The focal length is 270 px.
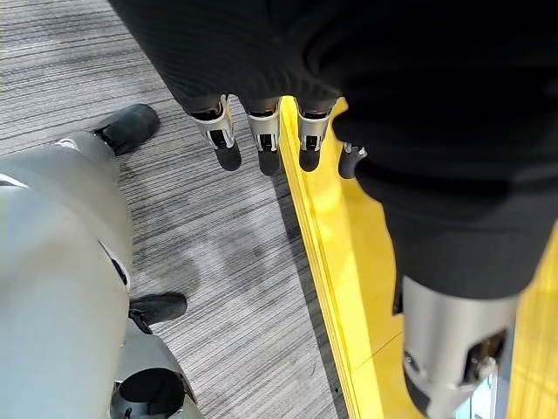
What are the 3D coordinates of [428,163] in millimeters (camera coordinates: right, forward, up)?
(27, 51, 11)

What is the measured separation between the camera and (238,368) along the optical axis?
29.07 inches

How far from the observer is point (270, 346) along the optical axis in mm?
781

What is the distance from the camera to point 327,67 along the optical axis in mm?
58

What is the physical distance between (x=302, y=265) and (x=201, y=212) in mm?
333

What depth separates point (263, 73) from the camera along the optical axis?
76mm

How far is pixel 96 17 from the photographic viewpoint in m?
0.472

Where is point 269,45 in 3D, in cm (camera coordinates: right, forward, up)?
(-0.3, 6.3, 4.1)

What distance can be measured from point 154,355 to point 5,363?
24.1cm

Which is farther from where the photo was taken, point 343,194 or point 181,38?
point 343,194

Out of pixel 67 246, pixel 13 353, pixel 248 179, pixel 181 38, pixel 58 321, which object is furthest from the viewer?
pixel 248 179

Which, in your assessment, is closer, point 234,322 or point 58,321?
point 58,321

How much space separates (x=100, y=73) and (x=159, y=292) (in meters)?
0.441

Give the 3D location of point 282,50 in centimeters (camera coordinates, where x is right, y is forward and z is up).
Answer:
(-0.1, 6.3, 4.0)

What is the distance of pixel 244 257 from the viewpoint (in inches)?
27.46

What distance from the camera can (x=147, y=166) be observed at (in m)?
0.553

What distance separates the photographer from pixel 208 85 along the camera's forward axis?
0.086 meters

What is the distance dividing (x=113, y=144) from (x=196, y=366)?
53.5 centimetres

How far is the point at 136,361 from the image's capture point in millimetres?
307

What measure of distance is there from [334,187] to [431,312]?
458 mm

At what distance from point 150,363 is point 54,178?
222mm

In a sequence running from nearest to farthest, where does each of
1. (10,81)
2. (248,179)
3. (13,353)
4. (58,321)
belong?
(13,353)
(58,321)
(10,81)
(248,179)

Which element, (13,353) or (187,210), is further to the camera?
(187,210)
